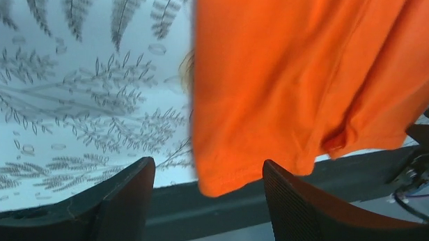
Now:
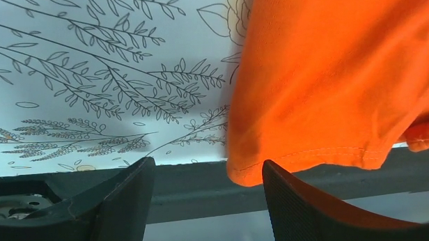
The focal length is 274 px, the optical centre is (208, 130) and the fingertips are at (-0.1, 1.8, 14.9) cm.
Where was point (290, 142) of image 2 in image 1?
[240, 160]
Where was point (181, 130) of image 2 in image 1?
[161, 158]
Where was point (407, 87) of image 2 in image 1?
[304, 113]
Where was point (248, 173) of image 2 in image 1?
[213, 187]
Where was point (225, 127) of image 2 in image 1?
[192, 153]
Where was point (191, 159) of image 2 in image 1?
[170, 181]
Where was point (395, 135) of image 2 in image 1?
[314, 147]
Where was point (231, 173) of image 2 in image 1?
[203, 188]
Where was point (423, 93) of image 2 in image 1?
[316, 116]
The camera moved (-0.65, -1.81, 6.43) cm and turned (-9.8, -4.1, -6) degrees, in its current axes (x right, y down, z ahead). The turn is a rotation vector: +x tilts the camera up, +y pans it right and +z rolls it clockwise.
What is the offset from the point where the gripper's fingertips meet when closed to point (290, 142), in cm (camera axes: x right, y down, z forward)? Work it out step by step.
In image 1: (240, 160)
Lens distortion: small
Corrected for the turn = (240, 160) rotated by (9.8, 4.1, 6) degrees = (259, 117)
Disparity in x = 259 − 290 = -31 px
Pixels from centre = 259 − 208 = 51 px
Depth = (focal length × move right − pixels from centre × move ahead) / disparity = (274 × (-0.65) − 51 × 6.43) / (-31) = (-178.1 − 327.93) / (-31) = -506.03 / (-31) = 16.3 cm
Right of the camera = (x − centre x) × depth / focal length = (290 − 208) × 16.3 / 274 = 4.9 cm
Down from the camera = (y − centre y) × depth / focal length = (142 − 130) × 16.3 / 274 = 0.7 cm
From the fingertips = (right, down, depth) − fingertips = (4.9, 0.7, 16.3) − (-0.1, 1.8, 14.9) = (5.0, -1.1, 1.4) cm
If I closed now, would that point be between the fingertips? no
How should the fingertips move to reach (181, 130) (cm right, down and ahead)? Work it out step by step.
In image 1: (161, 158)
Lens distortion: small
Corrected for the turn = (161, 158) rotated by (9.8, 4.1, 6) degrees = (181, 107)
Disparity in y = 107 − 130 = -23 px
Pixels from centre = 107 − 130 = -23 px
Depth = (focal length × move down − pixels from centre × move ahead) / disparity = (274 × (-1.81) − (-23) × 6.43) / (-23) = (-495.94 − (-147.89)) / (-23) = -348.05 / (-23) = 15.1 cm
Right of the camera = (x − centre x) × depth / focal length = (181 − 208) × 15.1 / 274 = -1.5 cm
Down from the camera = (y − centre y) × depth / focal length = (130 − 130) × 15.1 / 274 = 0.0 cm
From the fingertips = (right, down, depth) − fingertips = (-1.5, 0.0, 15.1) − (-0.1, 1.8, 14.9) = (-1.4, -1.8, 0.2) cm
If I closed now, would that point be between the fingertips? maybe
